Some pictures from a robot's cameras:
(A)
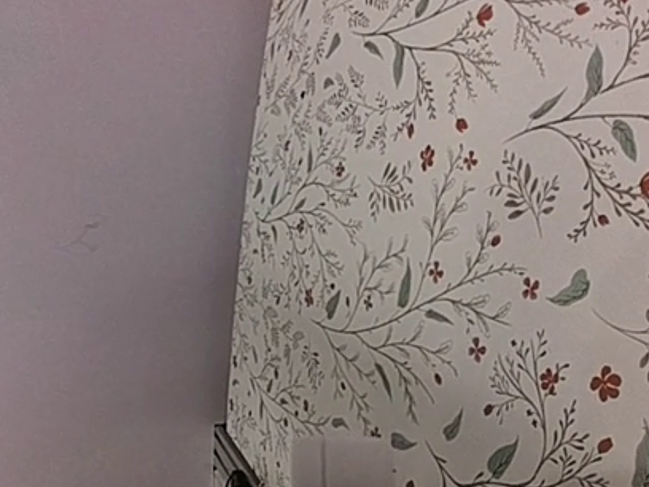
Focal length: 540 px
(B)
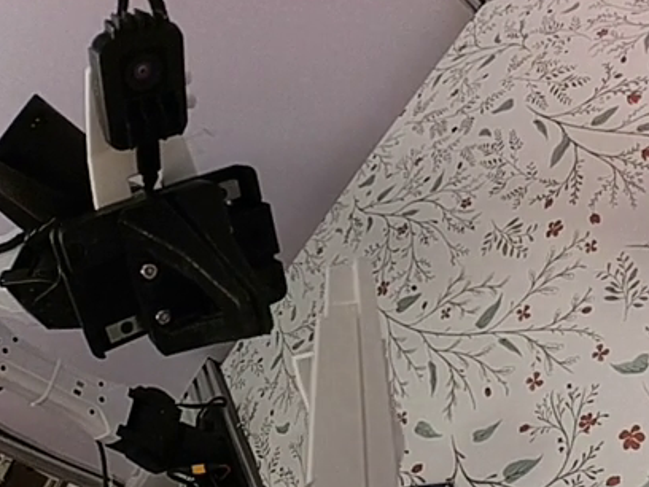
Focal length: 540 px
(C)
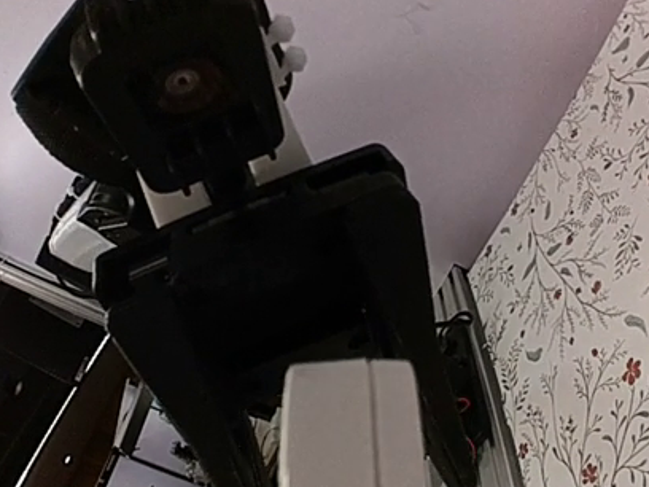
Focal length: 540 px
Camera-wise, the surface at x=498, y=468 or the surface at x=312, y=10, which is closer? surface at x=498, y=468
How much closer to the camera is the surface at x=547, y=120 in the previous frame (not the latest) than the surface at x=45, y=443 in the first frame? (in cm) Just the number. 16.4
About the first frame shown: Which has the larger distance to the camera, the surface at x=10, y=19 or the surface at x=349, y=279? surface at x=10, y=19
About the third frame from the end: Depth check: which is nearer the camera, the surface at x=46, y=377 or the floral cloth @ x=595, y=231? floral cloth @ x=595, y=231
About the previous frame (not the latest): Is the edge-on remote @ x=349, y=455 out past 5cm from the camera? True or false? true
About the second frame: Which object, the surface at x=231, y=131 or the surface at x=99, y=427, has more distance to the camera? surface at x=231, y=131
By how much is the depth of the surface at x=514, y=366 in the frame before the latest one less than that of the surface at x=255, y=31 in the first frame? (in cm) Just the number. 37.0
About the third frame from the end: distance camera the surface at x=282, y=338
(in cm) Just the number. 57.5
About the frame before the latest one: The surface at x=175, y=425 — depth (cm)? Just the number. 60.1
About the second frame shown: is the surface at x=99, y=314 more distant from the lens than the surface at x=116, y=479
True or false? false
